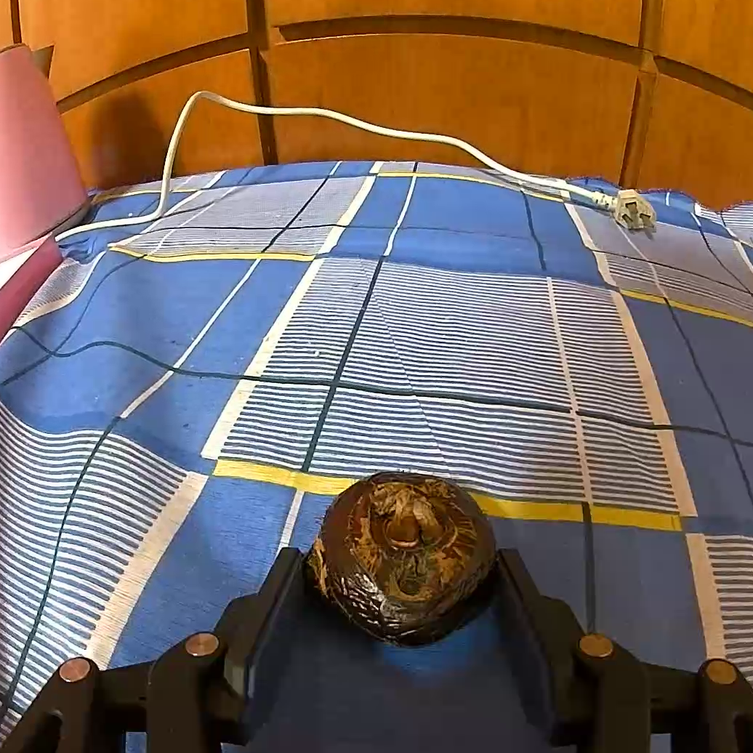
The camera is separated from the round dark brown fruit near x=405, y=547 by 10.2 cm.
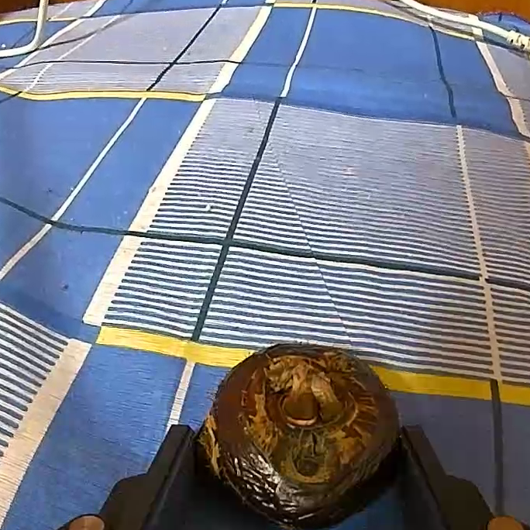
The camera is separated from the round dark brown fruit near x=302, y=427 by 10.1 cm.
